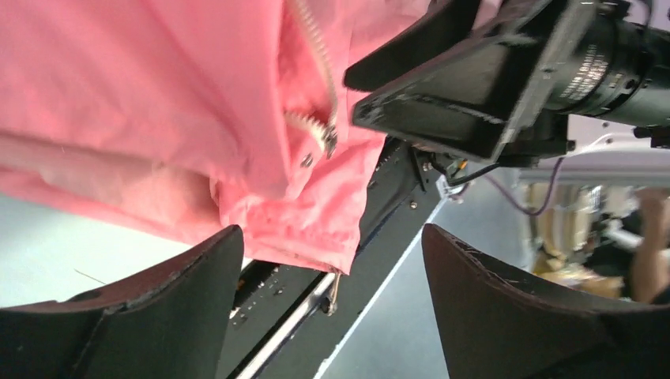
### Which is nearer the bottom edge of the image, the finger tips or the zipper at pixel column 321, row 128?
the finger tips

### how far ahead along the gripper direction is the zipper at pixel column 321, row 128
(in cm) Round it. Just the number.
7

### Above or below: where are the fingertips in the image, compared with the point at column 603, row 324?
above

